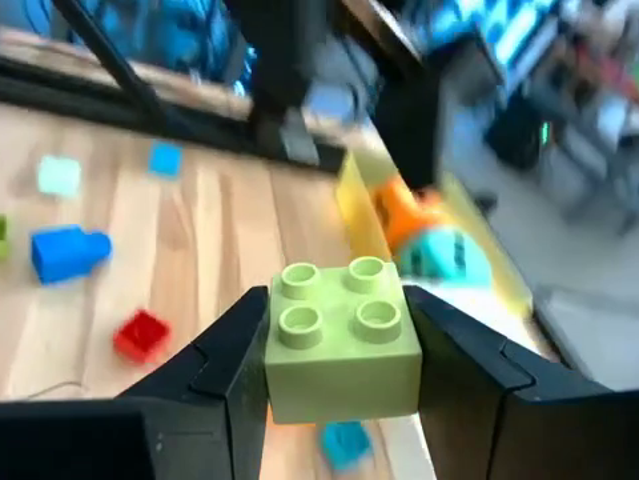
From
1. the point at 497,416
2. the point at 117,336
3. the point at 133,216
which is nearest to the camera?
the point at 497,416

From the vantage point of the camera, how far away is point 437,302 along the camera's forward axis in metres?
0.096

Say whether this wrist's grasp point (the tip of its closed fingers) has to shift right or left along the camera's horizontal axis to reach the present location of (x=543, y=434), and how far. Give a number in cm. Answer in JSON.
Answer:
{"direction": "right", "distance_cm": 2.1}

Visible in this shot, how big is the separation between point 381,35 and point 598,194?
3.909 meters

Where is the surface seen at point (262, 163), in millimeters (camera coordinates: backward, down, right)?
(-607, -108, -80)

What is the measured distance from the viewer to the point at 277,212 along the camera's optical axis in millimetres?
542

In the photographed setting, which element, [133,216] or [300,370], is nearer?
[300,370]

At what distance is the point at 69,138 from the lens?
1.586ft

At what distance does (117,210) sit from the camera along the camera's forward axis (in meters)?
0.437

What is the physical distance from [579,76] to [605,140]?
21.29 inches

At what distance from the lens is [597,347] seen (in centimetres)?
221.0

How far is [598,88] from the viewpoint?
3.368m

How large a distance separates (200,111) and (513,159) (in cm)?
343.1

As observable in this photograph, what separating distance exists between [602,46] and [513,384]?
4315 millimetres

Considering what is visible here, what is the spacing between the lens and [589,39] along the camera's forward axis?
3500 millimetres

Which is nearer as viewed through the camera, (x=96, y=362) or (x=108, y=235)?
(x=96, y=362)

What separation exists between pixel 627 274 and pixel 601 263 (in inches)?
8.54

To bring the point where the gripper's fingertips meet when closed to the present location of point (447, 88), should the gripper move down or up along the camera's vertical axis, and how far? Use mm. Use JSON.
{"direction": "up", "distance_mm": 87}

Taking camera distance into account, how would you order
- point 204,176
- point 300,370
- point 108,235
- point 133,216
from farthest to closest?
point 204,176 > point 133,216 > point 108,235 > point 300,370

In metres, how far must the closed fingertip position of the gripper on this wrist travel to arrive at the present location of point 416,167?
0.100

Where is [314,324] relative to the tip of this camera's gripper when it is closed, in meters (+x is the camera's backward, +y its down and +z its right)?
(0.018, 0.000, -0.007)

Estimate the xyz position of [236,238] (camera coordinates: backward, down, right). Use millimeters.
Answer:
(-482, -2, -93)

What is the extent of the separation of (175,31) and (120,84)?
84.84 inches

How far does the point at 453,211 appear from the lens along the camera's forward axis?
0.612 meters

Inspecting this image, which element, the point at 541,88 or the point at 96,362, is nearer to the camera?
the point at 96,362

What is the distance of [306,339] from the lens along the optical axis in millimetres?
86

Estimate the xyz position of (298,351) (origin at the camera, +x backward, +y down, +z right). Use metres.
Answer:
(-0.087, 0.022, -0.004)
